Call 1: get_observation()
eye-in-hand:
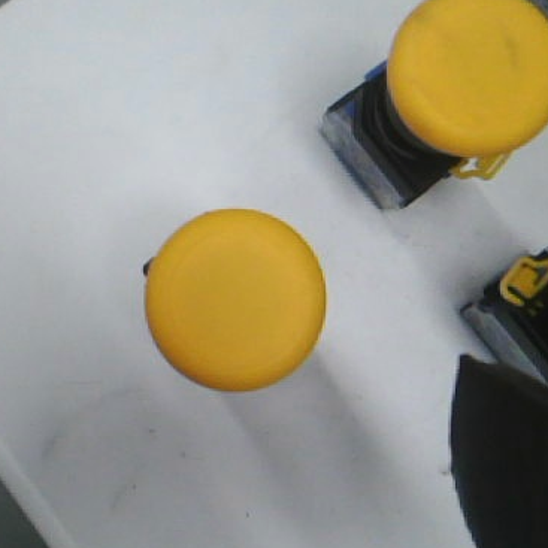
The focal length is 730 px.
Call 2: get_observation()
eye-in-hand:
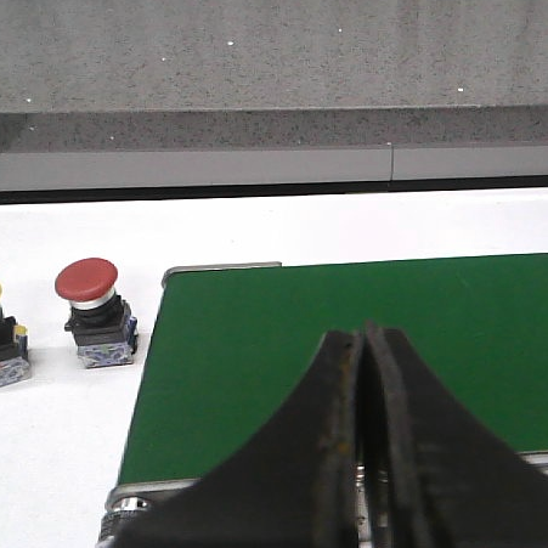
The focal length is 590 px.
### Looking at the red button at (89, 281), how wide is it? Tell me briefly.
3.8 cm, roughly.

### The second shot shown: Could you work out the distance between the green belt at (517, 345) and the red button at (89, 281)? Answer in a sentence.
That's roughly 27.4 cm.

